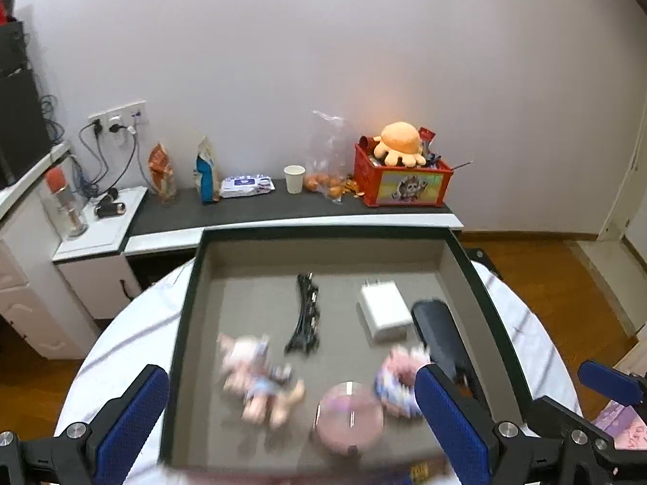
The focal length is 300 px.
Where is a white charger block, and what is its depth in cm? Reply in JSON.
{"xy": [385, 310], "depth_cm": 27.2}
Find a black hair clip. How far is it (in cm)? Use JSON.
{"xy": [303, 314], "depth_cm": 28.3}
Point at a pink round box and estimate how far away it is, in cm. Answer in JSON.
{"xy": [349, 418], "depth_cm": 17.5}
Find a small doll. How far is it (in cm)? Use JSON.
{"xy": [257, 378], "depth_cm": 21.1}
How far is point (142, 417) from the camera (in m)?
0.082
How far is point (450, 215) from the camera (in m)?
0.985
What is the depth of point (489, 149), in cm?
107.5
